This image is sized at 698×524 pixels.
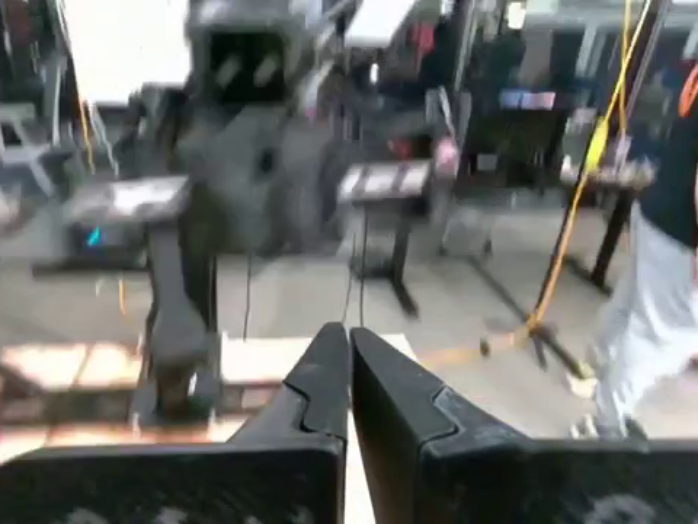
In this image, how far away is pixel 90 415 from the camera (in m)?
0.642

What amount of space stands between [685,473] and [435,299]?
2.769 metres

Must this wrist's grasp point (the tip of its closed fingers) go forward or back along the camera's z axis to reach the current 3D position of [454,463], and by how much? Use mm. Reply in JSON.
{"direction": "back", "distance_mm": 59}

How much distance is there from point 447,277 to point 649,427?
1.329 m

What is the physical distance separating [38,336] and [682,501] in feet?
8.349

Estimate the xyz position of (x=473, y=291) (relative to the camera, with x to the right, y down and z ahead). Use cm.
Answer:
(73.9, 17.8, 287.8)

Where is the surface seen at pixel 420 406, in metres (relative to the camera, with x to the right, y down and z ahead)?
(0.010, 0.021, 0.068)

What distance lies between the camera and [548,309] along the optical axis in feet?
9.140

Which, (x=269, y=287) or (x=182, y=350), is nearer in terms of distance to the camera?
(x=182, y=350)

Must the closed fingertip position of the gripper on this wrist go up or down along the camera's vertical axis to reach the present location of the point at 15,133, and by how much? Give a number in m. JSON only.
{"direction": "up", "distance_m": 0.798}

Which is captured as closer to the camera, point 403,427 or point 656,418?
point 403,427

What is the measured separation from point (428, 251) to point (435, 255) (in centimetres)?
6.0

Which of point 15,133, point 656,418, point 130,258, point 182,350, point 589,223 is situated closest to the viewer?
point 182,350

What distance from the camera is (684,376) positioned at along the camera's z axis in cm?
233.4

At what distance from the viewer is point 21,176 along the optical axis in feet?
7.769

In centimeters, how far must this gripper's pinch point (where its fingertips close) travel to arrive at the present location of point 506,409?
208.1

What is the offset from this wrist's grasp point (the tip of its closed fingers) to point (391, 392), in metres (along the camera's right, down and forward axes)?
(0.004, 0.002, -0.037)

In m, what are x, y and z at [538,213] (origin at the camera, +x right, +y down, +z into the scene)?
(1.432, -0.370, 3.672)

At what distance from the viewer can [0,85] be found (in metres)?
2.685

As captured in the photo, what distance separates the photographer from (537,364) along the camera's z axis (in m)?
2.298

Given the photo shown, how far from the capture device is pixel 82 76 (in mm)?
2549

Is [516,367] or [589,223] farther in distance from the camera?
[589,223]

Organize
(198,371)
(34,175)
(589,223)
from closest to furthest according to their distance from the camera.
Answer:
1. (198,371)
2. (34,175)
3. (589,223)

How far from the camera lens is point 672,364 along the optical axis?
4.910 feet

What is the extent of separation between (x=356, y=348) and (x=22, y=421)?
734mm

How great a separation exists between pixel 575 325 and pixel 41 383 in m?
2.596

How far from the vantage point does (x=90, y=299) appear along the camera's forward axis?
2.368 metres
